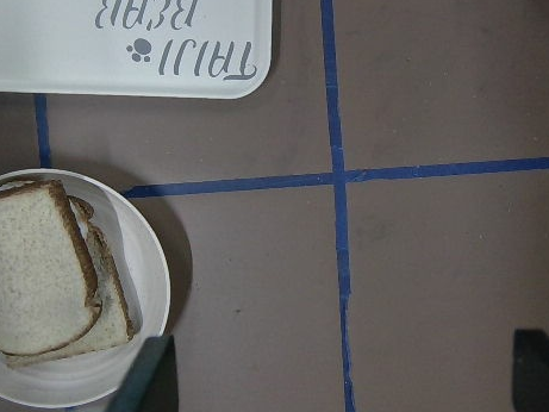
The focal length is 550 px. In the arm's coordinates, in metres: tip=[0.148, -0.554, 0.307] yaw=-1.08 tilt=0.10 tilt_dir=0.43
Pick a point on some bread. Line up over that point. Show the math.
Bread: pixel (10, 247)
Spot straight below the gripper: (313, 208)
Error right in the image ~ -0.236 m
Error up in the image ~ -0.020 m
Image right, in the arm's axes = (cos(yaw), sin(yaw)) = (cos(-1.08), sin(-1.08)) = (0.471, -0.882)
Image up, in the arm's axes = (-sin(yaw), cos(yaw)) = (0.882, 0.471)
Move = error right * image right + error up * image up = -0.236 * (0.471, -0.882) + (-0.020) * (0.882, 0.471) = (-0.129, 0.199) m
Target = tip + move = (0.148, -0.554) + (-0.129, 0.199) = (0.019, -0.355) m
Length of the move = sqrt((-0.129)**2 + 0.199**2) = 0.237 m
Lined up before moving (within 0.02 m)? 0.237 >= 0.02, so no
